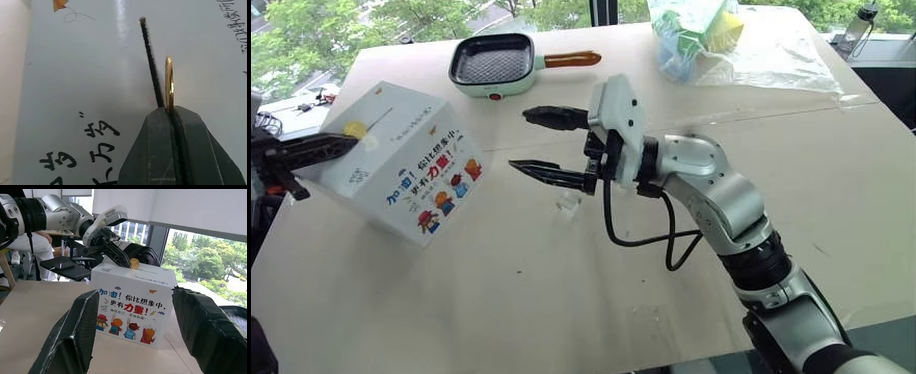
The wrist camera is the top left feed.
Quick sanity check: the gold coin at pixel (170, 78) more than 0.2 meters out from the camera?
no
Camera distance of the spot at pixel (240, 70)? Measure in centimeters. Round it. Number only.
12
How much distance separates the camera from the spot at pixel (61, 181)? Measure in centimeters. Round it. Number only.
10
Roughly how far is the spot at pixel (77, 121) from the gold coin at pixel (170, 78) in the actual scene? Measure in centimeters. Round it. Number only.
4
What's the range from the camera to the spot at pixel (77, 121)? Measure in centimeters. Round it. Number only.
11
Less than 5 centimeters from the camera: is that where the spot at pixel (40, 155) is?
no
